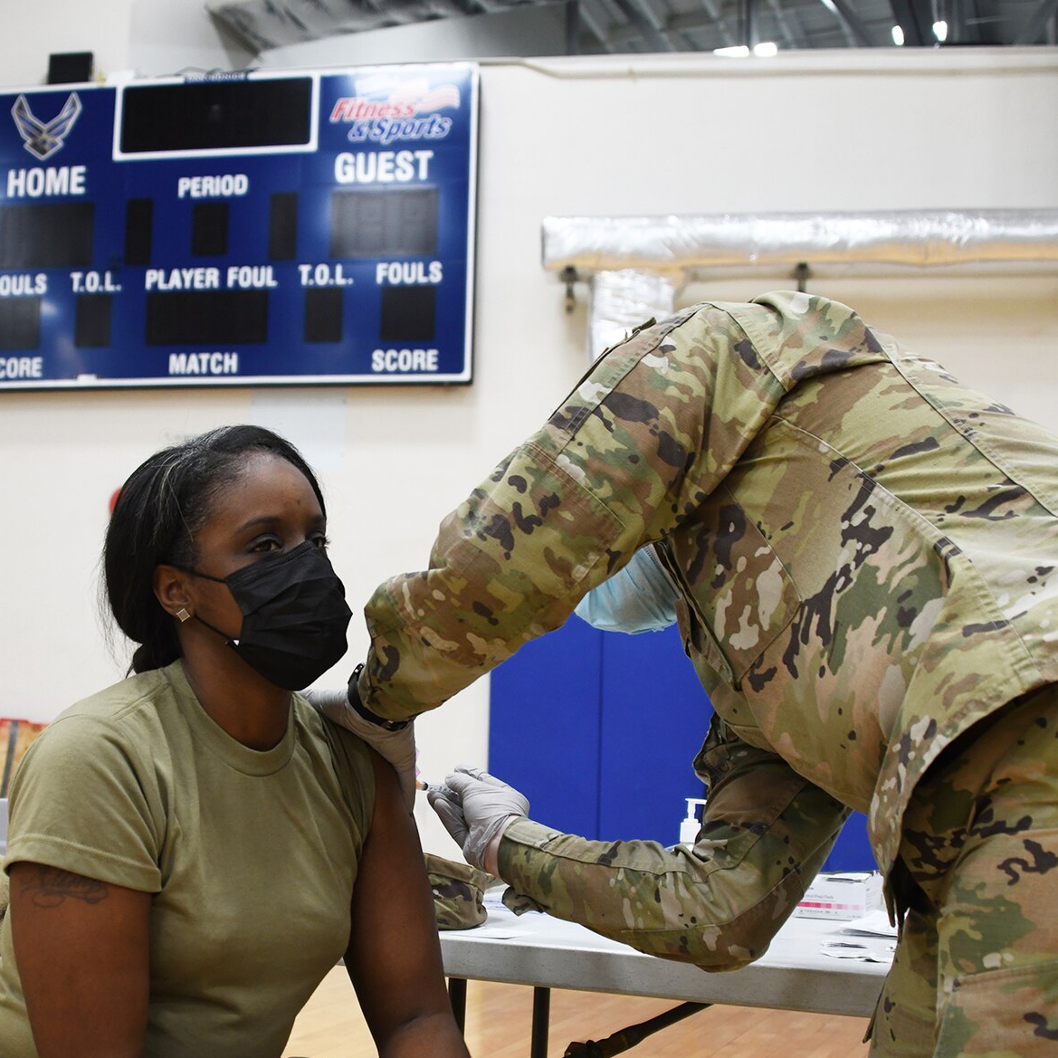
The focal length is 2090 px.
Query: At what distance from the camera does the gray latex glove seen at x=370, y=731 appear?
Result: From where the picture was taken, the gray latex glove seen at x=370, y=731 is about 7.6 feet away.
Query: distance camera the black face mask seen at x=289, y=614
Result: The distance between the camera and the black face mask seen at x=289, y=614 comes out to 7.2 feet.
